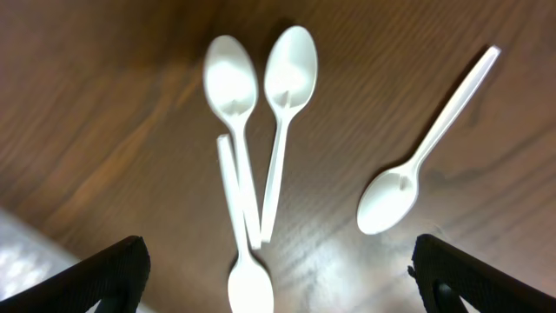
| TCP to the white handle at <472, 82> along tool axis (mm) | 142 |
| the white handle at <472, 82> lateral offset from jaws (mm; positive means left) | -147 |
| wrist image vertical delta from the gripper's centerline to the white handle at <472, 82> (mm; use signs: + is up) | +34 |
